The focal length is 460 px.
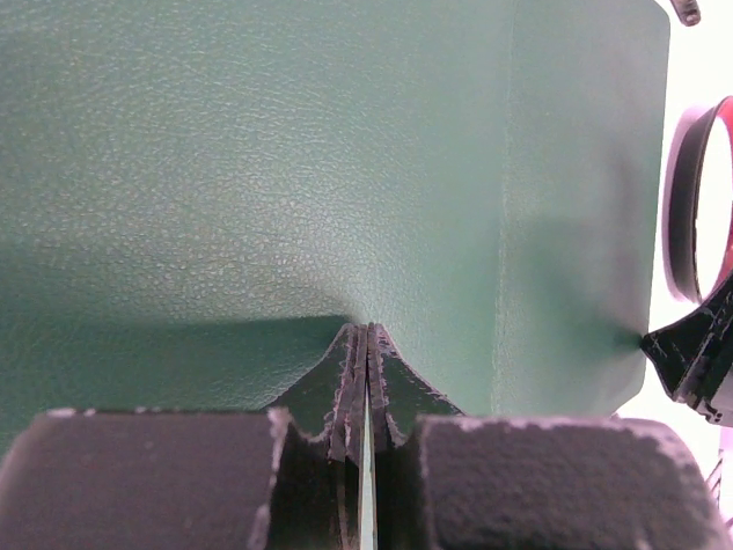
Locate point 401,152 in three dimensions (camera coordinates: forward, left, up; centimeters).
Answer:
(15.4, -1.2, 4.1)

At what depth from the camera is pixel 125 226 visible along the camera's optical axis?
0.108 m

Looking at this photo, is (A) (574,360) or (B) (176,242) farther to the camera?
(A) (574,360)

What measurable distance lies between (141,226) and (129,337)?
2.7 cm

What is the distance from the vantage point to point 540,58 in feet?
0.681

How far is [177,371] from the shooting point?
0.116 m

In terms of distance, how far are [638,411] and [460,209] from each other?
296mm

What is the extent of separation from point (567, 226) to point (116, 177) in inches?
8.42

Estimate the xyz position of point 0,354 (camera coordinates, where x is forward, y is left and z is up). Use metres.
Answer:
(0.093, 0.076, -0.017)

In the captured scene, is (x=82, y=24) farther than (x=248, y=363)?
No

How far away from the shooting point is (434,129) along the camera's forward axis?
0.163 meters

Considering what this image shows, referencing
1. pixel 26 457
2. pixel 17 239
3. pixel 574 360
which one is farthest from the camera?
pixel 574 360

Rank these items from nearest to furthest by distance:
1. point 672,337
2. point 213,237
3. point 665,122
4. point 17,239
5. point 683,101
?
point 17,239 < point 213,237 < point 672,337 < point 665,122 < point 683,101

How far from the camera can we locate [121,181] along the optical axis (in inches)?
4.22

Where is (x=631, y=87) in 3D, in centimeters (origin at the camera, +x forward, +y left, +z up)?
(28.9, -17.0, 12.0)

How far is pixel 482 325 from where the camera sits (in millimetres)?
197

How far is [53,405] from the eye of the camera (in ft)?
0.325

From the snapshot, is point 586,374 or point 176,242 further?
point 586,374

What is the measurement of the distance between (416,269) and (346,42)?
0.077 meters

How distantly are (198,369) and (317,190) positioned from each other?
0.060 metres

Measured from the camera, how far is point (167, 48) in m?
0.109

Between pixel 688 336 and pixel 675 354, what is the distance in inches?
0.67

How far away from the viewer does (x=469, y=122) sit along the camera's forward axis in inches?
6.92
